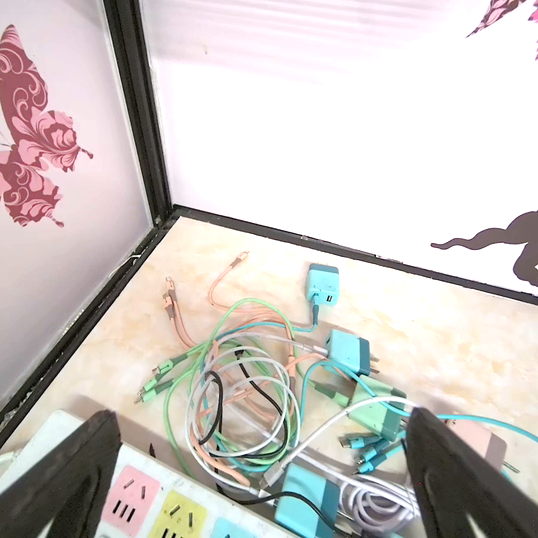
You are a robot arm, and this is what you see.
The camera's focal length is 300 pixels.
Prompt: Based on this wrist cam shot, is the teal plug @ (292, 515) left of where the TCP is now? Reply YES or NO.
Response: NO.

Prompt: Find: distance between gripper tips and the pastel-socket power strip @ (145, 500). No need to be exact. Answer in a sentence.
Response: From the end effector fingertips to the pastel-socket power strip @ (145, 500) it is 21cm.

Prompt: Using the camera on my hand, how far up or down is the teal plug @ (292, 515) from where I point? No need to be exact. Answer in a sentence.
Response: To bring the jaws onto the teal plug @ (292, 515) vertically in the wrist view, the gripper should travel 19cm down.

